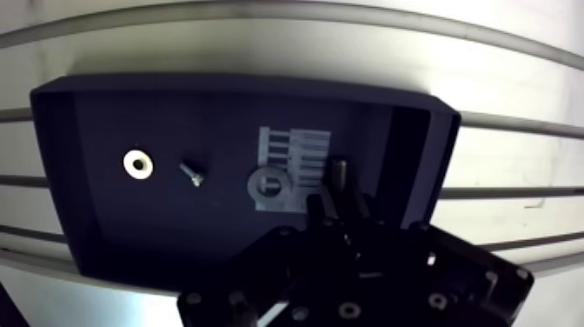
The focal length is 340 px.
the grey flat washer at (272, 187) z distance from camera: 181 mm
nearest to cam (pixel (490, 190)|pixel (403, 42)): pixel (403, 42)
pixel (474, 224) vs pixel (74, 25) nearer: pixel (74, 25)
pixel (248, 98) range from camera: 159 mm
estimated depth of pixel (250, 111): 162 mm
